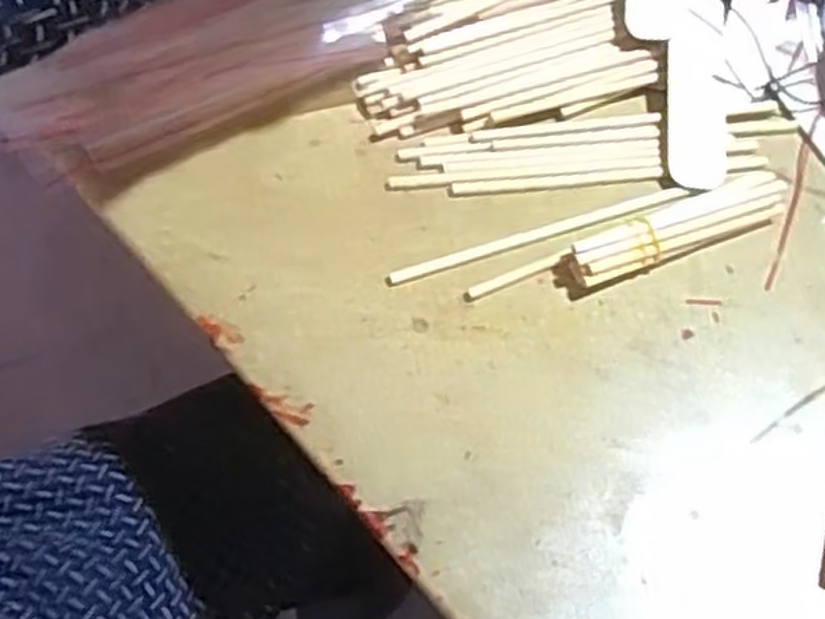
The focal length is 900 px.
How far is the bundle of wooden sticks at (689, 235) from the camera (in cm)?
40.1
